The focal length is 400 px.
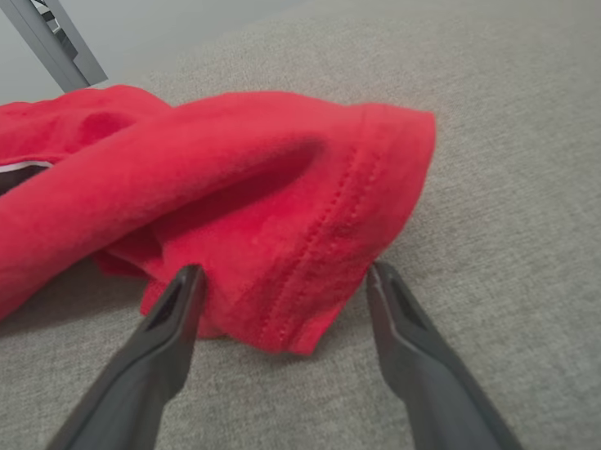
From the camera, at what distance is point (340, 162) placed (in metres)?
0.09

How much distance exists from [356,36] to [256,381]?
0.21 m

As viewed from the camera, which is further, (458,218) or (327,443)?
(458,218)

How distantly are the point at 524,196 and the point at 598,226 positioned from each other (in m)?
0.02

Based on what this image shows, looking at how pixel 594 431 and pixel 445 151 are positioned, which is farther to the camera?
pixel 445 151

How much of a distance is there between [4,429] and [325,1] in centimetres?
32.5

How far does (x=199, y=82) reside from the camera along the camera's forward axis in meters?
0.26

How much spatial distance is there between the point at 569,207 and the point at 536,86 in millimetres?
68

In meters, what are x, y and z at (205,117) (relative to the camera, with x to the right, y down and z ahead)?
(-0.025, -0.029, 0.108)

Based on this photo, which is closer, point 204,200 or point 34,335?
point 204,200

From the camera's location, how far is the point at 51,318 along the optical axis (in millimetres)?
140

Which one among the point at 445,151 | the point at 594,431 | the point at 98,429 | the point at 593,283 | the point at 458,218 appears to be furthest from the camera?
the point at 445,151

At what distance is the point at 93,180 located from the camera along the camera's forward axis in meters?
0.11

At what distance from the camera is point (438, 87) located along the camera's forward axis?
0.18 metres

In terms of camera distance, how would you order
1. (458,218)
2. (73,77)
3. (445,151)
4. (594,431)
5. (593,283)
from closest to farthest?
(594,431) < (593,283) < (458,218) < (445,151) < (73,77)

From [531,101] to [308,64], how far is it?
11.9cm

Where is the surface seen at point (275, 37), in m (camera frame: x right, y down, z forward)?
(-0.017, -0.129, 0.281)

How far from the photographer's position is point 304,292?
0.10 meters

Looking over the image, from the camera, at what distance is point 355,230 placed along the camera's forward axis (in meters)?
0.10

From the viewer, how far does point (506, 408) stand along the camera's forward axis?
0.307 ft

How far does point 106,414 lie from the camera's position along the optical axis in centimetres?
6.1

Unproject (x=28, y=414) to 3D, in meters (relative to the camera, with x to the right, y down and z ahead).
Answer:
(-0.084, 0.058, 0.117)

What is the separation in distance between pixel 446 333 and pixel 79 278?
0.13 m
